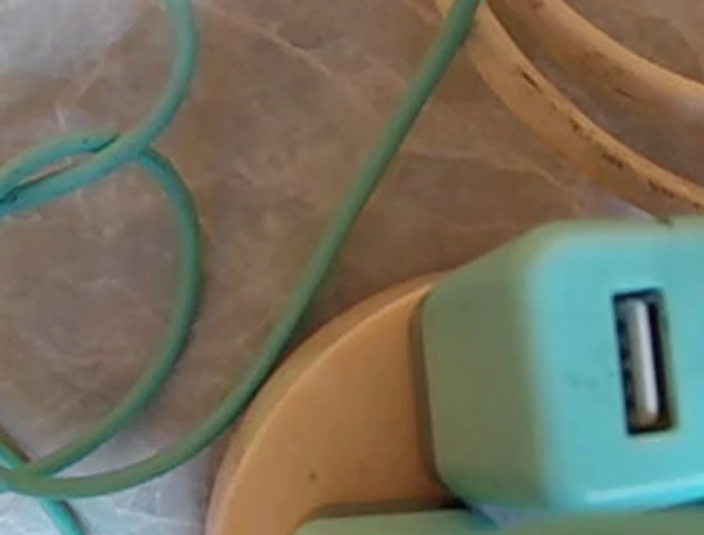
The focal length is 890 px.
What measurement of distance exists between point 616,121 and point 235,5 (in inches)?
2.70

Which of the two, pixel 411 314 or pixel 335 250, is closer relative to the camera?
pixel 411 314

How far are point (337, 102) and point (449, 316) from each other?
0.067 meters

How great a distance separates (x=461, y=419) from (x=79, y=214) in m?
0.086

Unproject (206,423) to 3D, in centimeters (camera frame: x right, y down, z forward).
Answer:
(-2.5, 2.7, 15.0)

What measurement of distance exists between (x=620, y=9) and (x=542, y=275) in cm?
9.4

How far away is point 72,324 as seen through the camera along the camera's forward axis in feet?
0.489

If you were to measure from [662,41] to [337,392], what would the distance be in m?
0.091

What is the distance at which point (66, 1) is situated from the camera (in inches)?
5.75

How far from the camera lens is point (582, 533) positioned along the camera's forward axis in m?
0.071

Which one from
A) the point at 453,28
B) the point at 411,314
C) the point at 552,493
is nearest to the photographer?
the point at 552,493

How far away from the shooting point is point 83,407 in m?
0.150

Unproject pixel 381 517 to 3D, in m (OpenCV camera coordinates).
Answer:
(0.003, 0.028, 0.099)

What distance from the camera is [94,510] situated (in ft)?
0.495

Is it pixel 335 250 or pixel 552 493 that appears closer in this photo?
pixel 552 493

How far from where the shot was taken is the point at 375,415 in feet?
0.339

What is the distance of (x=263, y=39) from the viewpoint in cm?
14.7

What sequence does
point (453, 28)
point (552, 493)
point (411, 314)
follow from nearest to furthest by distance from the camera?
point (552, 493) → point (411, 314) → point (453, 28)

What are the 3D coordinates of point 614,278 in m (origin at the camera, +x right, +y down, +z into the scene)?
(0.022, 0.001, 0.074)

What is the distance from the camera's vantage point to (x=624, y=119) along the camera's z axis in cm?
14.9

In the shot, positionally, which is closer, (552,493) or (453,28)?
(552,493)

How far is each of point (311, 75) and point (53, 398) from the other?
0.071m

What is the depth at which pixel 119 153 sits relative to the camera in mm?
147
